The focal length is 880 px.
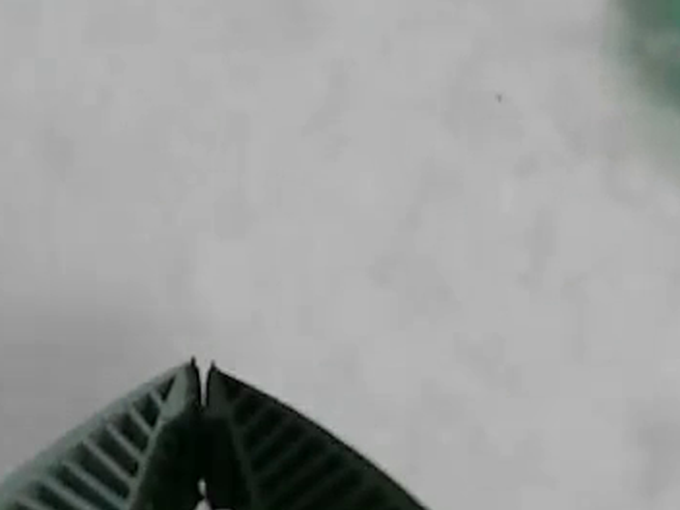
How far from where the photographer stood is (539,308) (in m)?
0.173

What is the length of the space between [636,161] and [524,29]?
0.033 metres

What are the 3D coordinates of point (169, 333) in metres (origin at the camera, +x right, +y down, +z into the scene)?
(-0.032, 0.015, 0.166)

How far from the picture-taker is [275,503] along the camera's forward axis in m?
0.103

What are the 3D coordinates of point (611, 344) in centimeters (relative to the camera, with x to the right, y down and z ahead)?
(5.0, 1.7, 17.4)

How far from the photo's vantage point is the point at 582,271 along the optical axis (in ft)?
0.571

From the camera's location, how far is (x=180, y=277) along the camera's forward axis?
0.166m

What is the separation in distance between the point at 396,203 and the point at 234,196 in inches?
1.23

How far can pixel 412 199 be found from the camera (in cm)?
17.1

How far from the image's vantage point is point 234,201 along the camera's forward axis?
0.548 ft

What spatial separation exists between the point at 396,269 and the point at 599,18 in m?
0.063

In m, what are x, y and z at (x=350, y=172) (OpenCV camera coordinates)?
(0.002, -0.016, 0.170)

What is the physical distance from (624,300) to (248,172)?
0.075 metres

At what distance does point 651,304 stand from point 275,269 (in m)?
0.071

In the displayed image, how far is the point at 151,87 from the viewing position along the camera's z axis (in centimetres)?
16.6

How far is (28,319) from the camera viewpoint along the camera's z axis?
0.163m

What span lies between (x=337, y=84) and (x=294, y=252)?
34 mm

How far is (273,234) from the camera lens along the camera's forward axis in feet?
0.552
